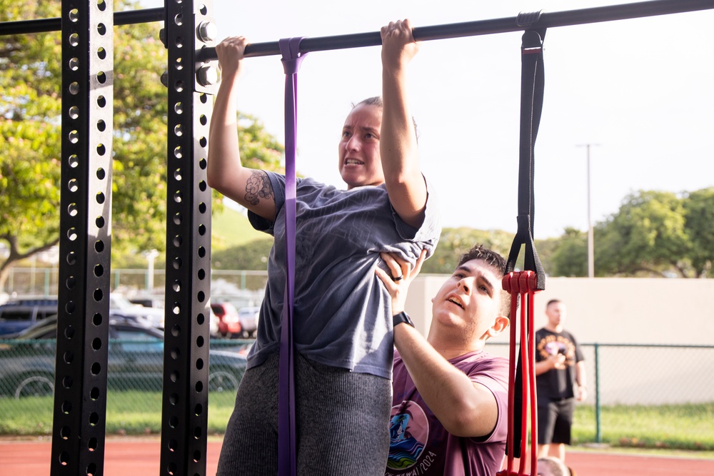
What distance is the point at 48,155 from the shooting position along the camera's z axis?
925cm

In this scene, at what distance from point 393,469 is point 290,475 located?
1.37ft

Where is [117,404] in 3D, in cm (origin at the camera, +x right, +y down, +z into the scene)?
(-291, 202, 933)

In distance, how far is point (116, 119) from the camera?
10.8 m

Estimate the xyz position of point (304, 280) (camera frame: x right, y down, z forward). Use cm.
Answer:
(-12, 9, 171)

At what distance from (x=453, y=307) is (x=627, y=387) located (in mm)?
9860

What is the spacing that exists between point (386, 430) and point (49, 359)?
8247 mm

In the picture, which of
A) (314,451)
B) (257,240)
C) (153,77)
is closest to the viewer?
(314,451)

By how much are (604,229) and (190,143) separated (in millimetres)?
39821

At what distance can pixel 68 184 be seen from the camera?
169 centimetres

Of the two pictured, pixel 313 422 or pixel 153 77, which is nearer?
pixel 313 422

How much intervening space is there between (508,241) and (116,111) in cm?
3610

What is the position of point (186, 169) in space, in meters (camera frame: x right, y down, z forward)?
(-0.39, -0.16, 1.76)

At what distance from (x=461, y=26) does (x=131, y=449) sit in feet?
25.1

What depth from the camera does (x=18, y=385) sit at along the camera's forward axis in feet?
29.4

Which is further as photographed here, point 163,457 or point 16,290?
point 16,290

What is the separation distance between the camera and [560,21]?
4.94 ft

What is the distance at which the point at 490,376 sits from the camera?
1.91 m

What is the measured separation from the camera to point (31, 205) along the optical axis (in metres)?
9.49

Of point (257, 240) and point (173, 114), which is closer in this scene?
point (173, 114)

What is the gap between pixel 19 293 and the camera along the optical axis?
33.8m

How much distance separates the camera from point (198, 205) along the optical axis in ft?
5.80

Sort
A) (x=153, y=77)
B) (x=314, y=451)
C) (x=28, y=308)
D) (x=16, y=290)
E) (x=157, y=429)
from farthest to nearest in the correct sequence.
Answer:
(x=16, y=290)
(x=28, y=308)
(x=153, y=77)
(x=157, y=429)
(x=314, y=451)
